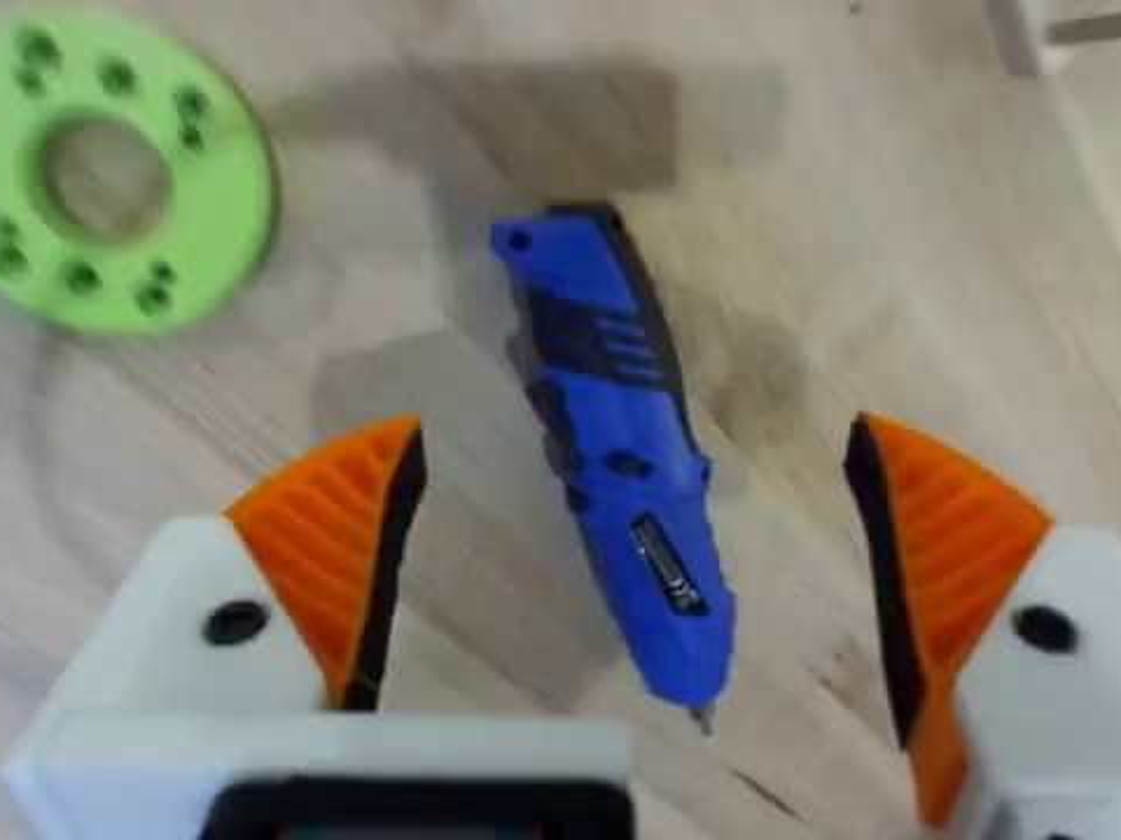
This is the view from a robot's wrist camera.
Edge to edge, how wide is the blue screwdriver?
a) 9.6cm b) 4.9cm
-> b) 4.9cm
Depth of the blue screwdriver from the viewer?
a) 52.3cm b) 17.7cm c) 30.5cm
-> c) 30.5cm
